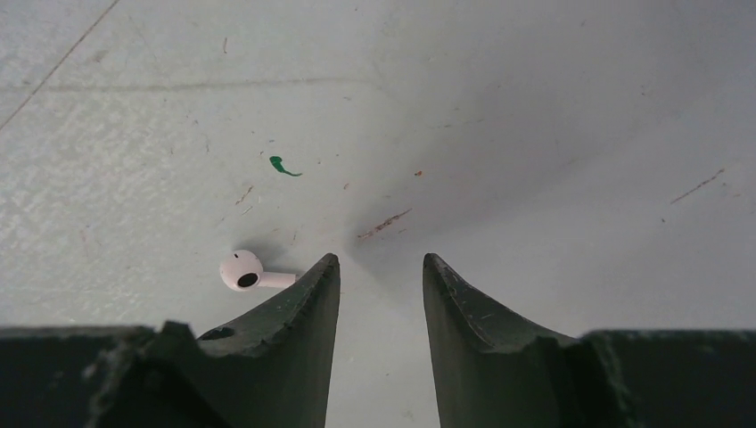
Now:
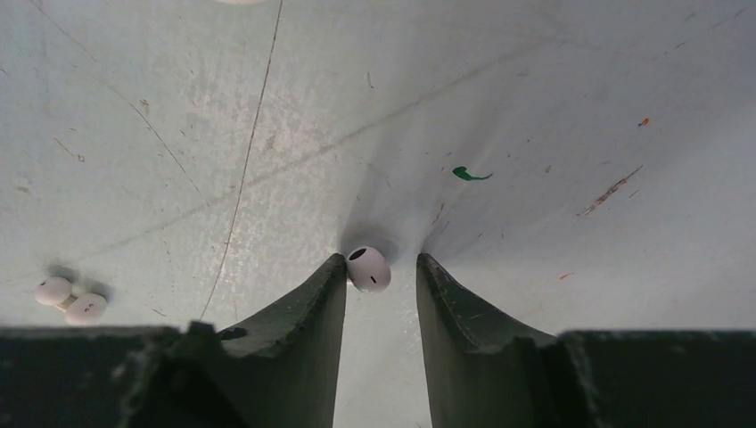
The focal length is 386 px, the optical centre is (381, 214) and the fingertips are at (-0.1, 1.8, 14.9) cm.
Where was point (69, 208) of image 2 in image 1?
out of view
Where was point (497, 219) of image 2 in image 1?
[294, 218]
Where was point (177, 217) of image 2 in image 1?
out of view
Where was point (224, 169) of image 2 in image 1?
[25, 59]
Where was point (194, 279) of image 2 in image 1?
out of view
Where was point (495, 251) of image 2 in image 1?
[284, 250]
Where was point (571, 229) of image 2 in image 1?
[351, 249]
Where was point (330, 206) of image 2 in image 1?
[138, 148]
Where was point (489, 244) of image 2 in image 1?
[281, 242]
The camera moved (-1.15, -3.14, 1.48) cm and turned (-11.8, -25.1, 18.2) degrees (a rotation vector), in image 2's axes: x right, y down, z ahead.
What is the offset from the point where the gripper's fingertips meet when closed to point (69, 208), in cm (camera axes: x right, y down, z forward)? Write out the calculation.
Same point in image 1: out of view, so can't triangulate
Depth ≈ 14.5 cm
Right of the camera ≈ -11.9 cm
Down from the camera ≈ -0.2 cm
From the fingertips = (right, down, depth) - fingertips = (-11.9, -0.2, 14.5) - (-0.1, 1.8, 14.9) = (-11.8, -2.0, -0.4) cm
Between the fingers? no
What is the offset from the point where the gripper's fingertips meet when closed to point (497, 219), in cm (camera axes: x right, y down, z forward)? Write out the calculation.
Same point in image 1: (294, 218)
Lens distortion: small
Corrected for the turn = (294, 218) rotated by (11.8, 25.1, -18.2) degrees = (456, 138)
Parallax in y = 138 - 219 = -81 px
Pixels from centre = 138 - 214 = -76 px
Depth = (focal length × move down - pixels from centre × move ahead) / parallax = (386 × (-3.14) - (-76) × 1.48) / (-81) = (-1212.04 - (-112.48)) / (-81) = -1099.56 / (-81) = 13.6 cm
Right of the camera = (x - centre x) × depth / focal length = (497 - 381) × 13.6 / 386 = 4.1 cm
Down from the camera = (y - centre y) × depth / focal length = (219 - 214) × 13.6 / 386 = 0.2 cm
From the fingertips = (right, down, depth) - fingertips = (4.1, 0.2, 13.6) - (-0.1, 1.8, 14.9) = (4.2, -1.6, -1.3) cm
Between the fingers? no
